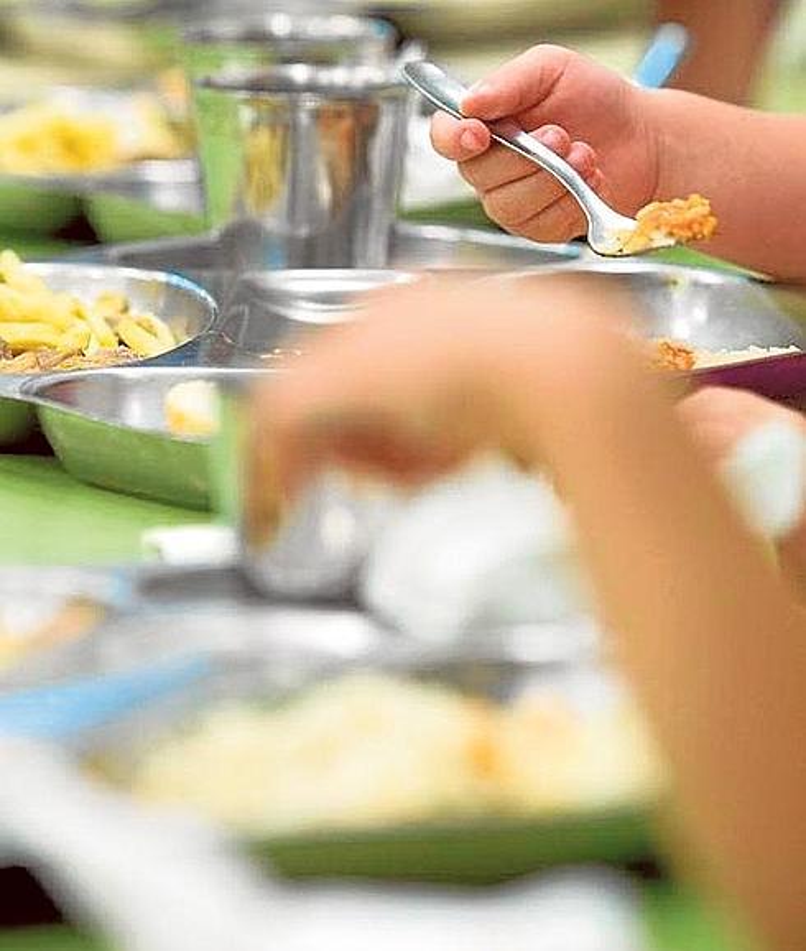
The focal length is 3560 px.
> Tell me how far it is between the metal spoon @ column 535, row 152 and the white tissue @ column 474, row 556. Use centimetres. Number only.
60.6
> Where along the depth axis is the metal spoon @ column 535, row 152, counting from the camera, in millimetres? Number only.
1860
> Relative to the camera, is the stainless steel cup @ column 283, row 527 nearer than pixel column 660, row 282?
yep
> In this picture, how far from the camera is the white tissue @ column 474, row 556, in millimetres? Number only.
1289
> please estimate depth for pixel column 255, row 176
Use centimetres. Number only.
199.9
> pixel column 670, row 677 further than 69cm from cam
yep
